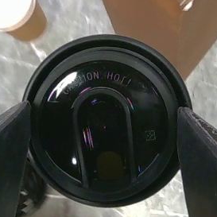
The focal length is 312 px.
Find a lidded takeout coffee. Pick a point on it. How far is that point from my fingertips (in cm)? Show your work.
Where the fingertips would meet: at (105, 113), depth ≈ 14.9 cm
Lidded takeout coffee: at (102, 150), depth ≈ 14.8 cm
Forward = object depth − fingertip depth = 14.8 − 14.9 = -0.1 cm
Right of the fingertips ≈ -0.2 cm
Down from the fingertips ≈ 1.7 cm
Total distance = √(forward² + right² + down²) = √((-0.1)² + (-0.2)² + 1.7²) = 1.7 cm
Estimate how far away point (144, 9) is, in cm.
29.8
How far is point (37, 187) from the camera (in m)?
0.462
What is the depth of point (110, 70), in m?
0.148
